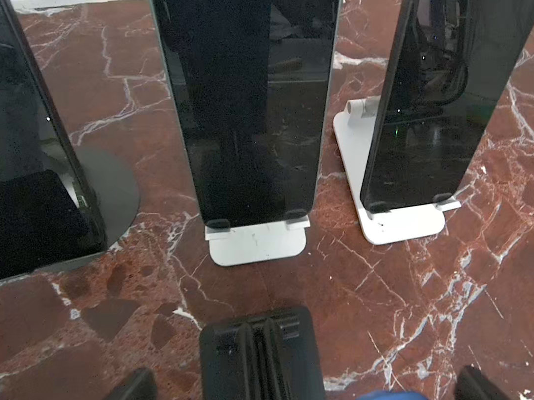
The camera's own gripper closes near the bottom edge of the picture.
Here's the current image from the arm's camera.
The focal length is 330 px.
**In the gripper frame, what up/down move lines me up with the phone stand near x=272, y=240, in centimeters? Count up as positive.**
-4.2

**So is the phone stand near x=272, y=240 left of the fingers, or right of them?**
left

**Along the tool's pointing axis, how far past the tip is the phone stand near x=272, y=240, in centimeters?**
13.2

